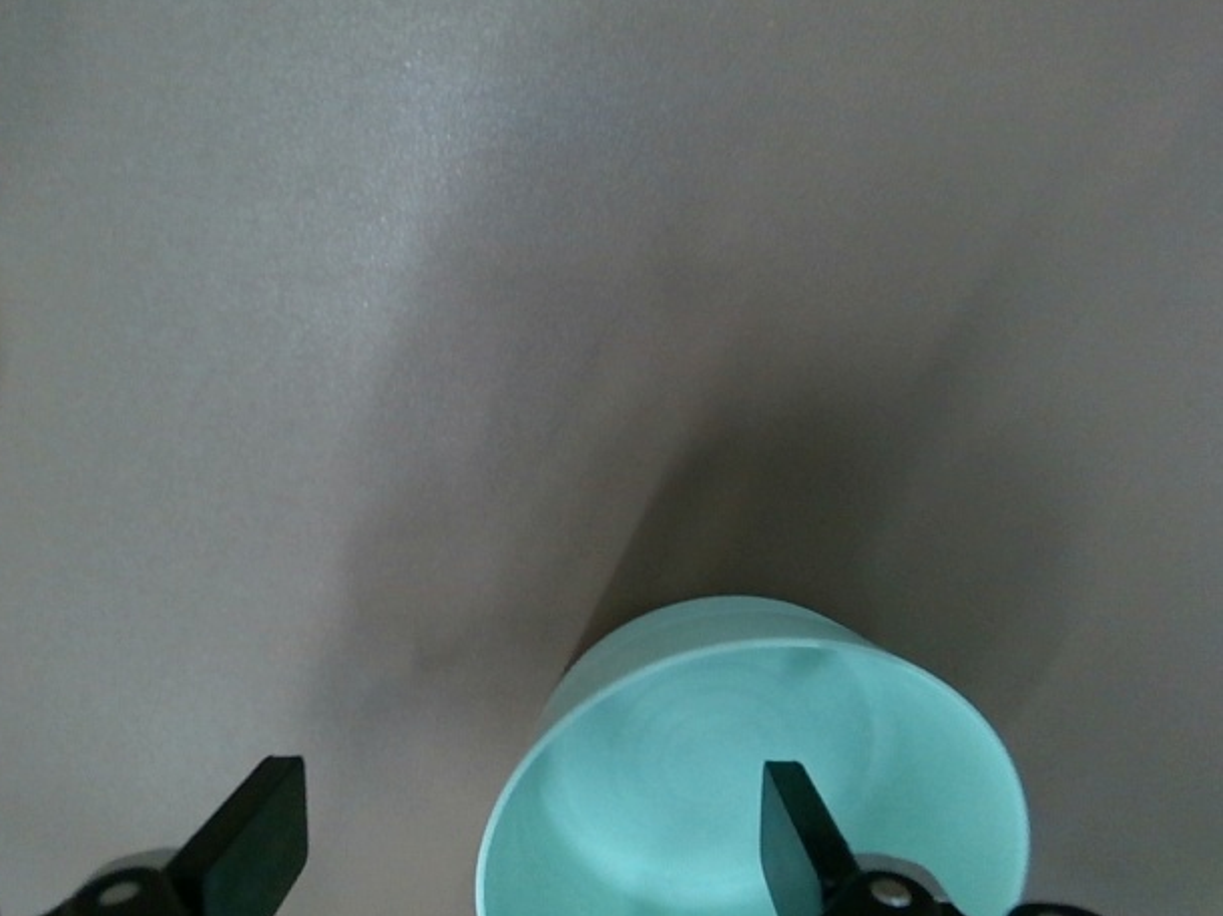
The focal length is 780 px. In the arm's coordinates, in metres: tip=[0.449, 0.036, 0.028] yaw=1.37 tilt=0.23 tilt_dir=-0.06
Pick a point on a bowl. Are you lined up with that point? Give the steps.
Bowl: at (723, 776)
Going straight down, the gripper lands at: (540, 682)
Offset right in the picture ~ 0.048 m
Offset up in the picture ~ -0.032 m
Picture right, in the arm's axes = (cos(yaw), sin(yaw)) = (cos(1.37), sin(1.37)) = (0.199, 0.980)
Picture up, in the arm's axes = (-sin(yaw), cos(yaw)) = (-0.980, 0.199)
Move = offset right * picture right + offset up * picture up = 0.048 * (0.199, 0.980) + (-0.032) * (-0.980, 0.199) = (0.041, 0.041) m
New position = tip + move = (0.449, 0.036) + (0.041, 0.041) = (0.490, 0.077) m
Length of the move = sqrt(0.041**2 + 0.041**2) = 0.058 m
Lined up (within 0.02 m)? 0.058 >= 0.02, so no
